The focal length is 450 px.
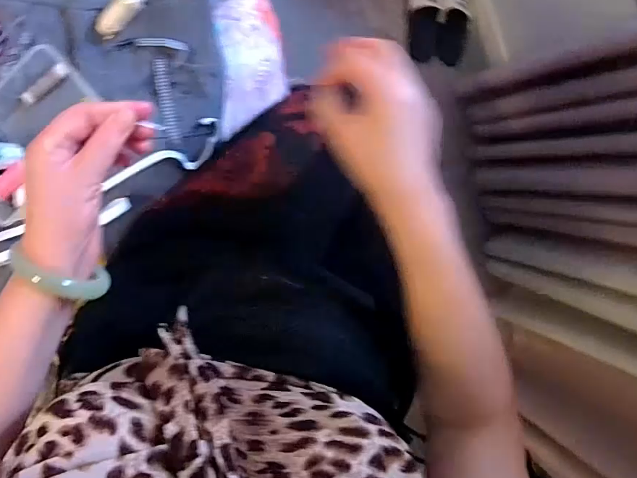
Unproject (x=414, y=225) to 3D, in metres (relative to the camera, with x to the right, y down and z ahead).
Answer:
(0.073, -0.009, 0.332)

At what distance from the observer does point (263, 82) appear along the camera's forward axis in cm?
50.6

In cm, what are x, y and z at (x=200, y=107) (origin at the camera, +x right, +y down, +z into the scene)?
(-12.3, -14.1, 44.7)

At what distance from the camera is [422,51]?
44.33 inches

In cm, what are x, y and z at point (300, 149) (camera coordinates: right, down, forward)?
(-1.7, -8.9, 44.2)

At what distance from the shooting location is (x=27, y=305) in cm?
24.3

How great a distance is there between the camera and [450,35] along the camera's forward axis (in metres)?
1.097

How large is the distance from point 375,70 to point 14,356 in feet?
1.094

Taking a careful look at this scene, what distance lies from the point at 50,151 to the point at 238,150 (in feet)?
0.773

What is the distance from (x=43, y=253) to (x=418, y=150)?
0.906 ft

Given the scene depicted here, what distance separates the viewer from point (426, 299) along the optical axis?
34.0 cm

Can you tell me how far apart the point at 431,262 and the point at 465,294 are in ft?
0.132

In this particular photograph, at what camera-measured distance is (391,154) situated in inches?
12.71

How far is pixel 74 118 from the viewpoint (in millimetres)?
247

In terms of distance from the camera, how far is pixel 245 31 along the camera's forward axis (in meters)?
0.470

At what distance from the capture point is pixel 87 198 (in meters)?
0.250
